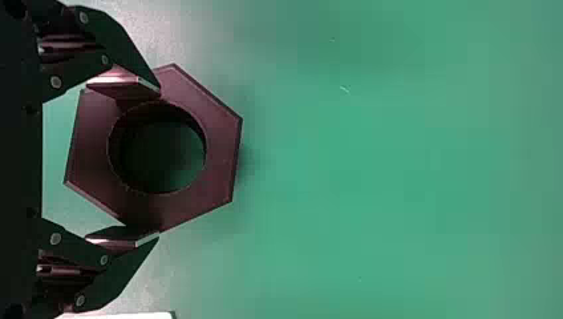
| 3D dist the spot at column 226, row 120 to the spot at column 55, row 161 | 5.9 inches |
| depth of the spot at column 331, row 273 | 9.7 inches |
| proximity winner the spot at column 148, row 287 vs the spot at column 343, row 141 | The spot at column 148, row 287 |
